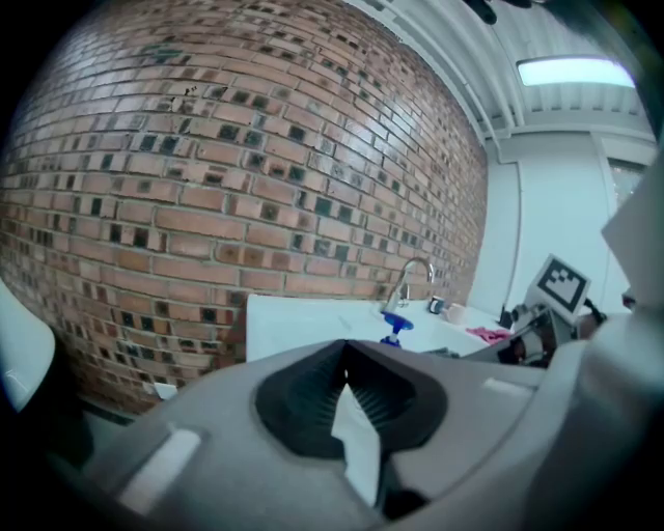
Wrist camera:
Query: Tell me the distance from the viewpoint to the surface at (332,218). Give it in millimeters.
Result: 467
Query: Which sits in front relative to the camera, the surface at (440,263) or the surface at (307,272)?
Result: surface at (307,272)
Query: i need the depth for the surface at (280,127)
Give it in millimeters.
Result: 333
Query: Looking at this photo, what's the depth of the surface at (250,234), in millimeters?
Result: 367
Query: What is the true 3D distance from the surface at (280,127) to the surface at (307,272), in millimeters?
Result: 428
Query: Is the surface at (310,166) less than 700 millimetres away from where the picture was taken? (Y/N)
Result: Y
Query: what depth is the surface at (209,250) at
Give it in millimeters.
Result: 323
Query: Estimate the distance that separates the surface at (440,263) and the surface at (250,234). Give it in millimeters.
Result: 973
